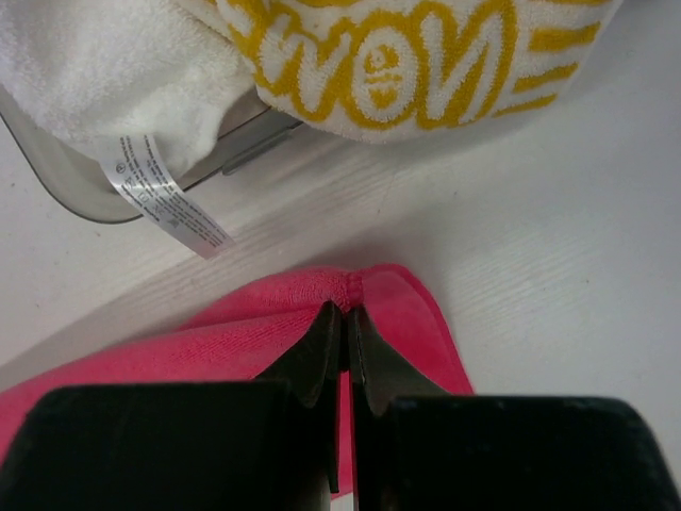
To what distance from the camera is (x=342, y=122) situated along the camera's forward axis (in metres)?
0.162

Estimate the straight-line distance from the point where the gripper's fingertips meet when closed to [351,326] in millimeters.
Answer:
32

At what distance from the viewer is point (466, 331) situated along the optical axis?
27.5 cm

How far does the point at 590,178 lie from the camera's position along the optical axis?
24.8cm

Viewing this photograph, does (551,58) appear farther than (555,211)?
No

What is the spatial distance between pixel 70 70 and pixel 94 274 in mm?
179

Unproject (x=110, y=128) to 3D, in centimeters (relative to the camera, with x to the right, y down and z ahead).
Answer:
(-10.6, -5.9, 18.3)

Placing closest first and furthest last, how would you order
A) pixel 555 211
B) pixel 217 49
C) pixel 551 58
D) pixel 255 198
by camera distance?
pixel 551 58, pixel 217 49, pixel 555 211, pixel 255 198

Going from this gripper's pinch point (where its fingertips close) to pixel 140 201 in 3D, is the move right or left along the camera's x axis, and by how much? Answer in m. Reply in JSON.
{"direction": "left", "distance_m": 0.090}

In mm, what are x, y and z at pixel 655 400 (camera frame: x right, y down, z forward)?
(198, 89, 266)

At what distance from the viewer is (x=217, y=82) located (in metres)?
0.182

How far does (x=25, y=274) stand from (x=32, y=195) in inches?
2.41

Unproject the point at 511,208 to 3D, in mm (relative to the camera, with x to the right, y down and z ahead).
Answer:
(100, -33, 257)

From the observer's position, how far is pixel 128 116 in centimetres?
18.2

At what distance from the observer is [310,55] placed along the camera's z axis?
15.2cm

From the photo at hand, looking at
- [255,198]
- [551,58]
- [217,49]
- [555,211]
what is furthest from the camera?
[255,198]

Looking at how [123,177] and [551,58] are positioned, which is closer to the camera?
[551,58]

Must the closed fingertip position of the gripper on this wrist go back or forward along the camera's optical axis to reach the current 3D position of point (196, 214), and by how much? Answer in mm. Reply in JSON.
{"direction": "forward", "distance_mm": 36}

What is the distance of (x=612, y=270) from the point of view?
0.256 m

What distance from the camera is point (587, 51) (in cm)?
17.0

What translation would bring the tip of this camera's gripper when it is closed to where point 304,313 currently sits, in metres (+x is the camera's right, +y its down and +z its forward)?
(-0.019, 0.005, 0.041)

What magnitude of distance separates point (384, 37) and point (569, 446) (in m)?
0.151

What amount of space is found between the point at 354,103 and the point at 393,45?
0.024 m

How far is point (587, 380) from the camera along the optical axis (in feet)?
0.886

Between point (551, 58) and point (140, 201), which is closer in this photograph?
point (551, 58)

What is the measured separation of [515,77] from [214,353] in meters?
0.193

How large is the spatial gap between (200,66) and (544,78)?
0.145 metres
